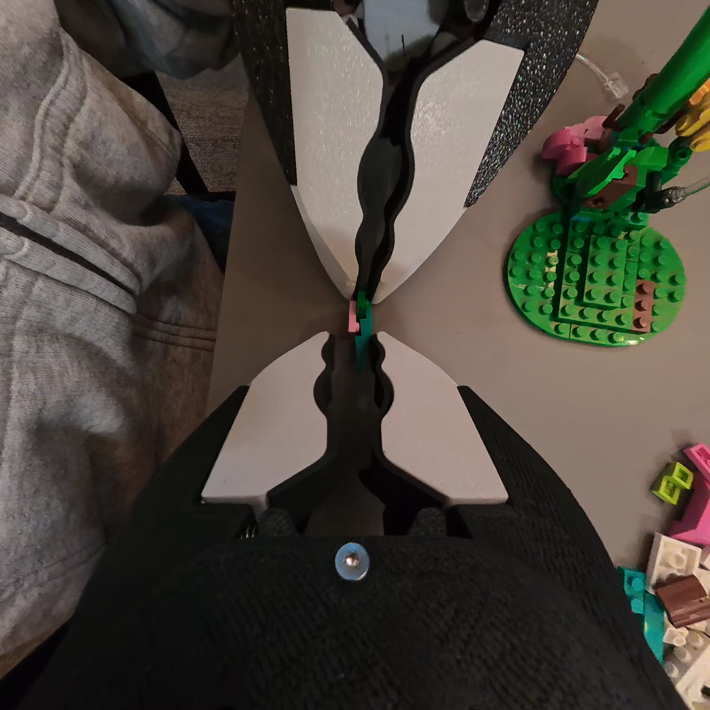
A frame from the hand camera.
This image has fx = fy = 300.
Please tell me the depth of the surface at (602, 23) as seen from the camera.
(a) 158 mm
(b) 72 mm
a

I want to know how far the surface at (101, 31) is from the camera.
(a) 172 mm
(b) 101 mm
a

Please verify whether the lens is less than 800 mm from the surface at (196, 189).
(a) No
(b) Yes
b

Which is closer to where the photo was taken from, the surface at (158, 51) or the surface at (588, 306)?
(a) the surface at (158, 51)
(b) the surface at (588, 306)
b

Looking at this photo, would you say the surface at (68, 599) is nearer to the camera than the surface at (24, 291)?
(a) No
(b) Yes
a

